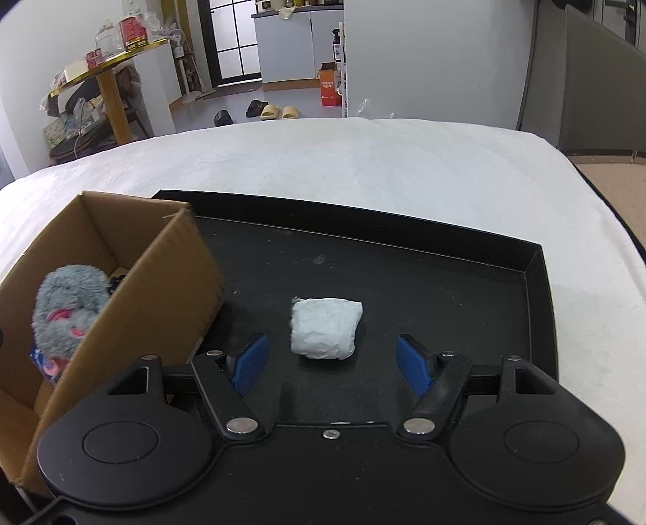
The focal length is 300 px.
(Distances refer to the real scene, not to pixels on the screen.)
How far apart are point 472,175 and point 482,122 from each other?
1.259 meters

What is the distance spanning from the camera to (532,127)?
3.698ft

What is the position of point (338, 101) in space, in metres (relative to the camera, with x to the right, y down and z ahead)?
(0.049, -1.107, 1.811)

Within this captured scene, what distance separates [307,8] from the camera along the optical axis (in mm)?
1753

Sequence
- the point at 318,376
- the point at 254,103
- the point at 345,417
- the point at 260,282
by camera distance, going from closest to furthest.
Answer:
the point at 345,417
the point at 318,376
the point at 260,282
the point at 254,103

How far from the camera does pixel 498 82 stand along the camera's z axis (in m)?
1.100

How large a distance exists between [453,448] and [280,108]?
221.3 cm

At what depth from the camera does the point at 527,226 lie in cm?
28.2

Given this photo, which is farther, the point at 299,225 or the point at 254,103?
the point at 254,103

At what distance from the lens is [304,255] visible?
0.266m

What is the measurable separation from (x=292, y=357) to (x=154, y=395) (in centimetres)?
13.9

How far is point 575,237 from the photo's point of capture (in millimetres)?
259

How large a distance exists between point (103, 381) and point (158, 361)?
0.071m

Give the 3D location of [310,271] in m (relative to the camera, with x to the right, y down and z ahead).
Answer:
(-0.018, 0.005, 0.253)

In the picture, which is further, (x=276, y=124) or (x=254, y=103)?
(x=254, y=103)

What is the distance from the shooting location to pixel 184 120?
202.7 centimetres

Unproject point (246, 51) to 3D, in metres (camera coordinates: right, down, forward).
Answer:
(-0.857, -2.167, 2.388)

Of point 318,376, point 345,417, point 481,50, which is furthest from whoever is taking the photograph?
point 481,50

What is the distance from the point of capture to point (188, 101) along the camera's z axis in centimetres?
244.1

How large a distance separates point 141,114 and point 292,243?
64.72 inches

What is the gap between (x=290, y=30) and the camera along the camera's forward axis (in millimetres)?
1876

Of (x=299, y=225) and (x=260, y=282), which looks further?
(x=299, y=225)

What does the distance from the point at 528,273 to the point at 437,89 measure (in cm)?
133.5
